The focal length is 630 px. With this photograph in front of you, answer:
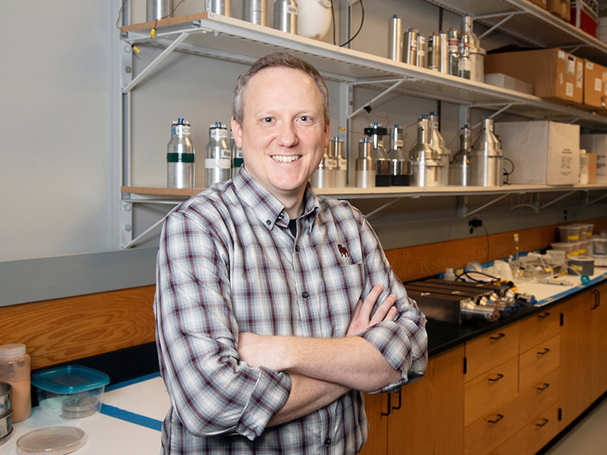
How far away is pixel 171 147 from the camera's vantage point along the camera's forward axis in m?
1.88

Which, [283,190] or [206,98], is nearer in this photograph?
[283,190]

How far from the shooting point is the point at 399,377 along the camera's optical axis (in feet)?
4.27

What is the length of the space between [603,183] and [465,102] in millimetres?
1818

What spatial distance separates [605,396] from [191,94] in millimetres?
3589

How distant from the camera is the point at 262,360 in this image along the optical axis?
1.15 m

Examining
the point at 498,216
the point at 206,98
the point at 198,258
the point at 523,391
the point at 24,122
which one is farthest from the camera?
the point at 498,216

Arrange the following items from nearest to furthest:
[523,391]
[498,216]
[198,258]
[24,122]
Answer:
[198,258], [24,122], [523,391], [498,216]

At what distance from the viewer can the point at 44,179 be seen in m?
1.76

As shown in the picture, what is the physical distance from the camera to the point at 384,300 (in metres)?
1.41

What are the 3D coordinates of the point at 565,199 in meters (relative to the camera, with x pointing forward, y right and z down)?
(5.37, 2.24, -0.24)

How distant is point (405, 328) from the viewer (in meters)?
1.36

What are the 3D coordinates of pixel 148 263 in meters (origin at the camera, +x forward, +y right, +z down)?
(1.97, -0.48, 0.11)

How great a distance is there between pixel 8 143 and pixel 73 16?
41 cm

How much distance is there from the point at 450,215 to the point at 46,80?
2.52m

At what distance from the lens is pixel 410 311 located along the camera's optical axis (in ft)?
4.70

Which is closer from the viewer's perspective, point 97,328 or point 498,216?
point 97,328

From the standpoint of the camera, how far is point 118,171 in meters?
1.91

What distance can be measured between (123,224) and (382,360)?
1.02 m

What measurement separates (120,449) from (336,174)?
125 centimetres

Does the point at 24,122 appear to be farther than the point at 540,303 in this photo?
No

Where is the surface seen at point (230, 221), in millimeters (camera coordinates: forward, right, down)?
(1245, -144, -12)

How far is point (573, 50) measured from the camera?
4.45m
